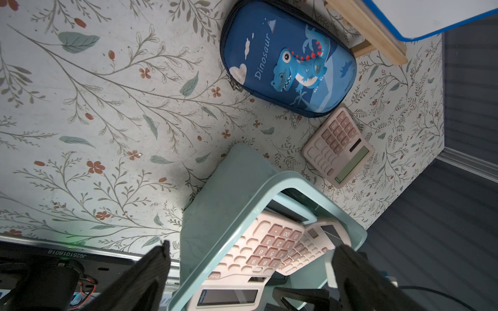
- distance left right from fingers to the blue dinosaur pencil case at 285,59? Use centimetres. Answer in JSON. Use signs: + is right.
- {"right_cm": 4.8}
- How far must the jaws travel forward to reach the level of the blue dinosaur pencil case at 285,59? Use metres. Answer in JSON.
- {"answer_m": 0.190}
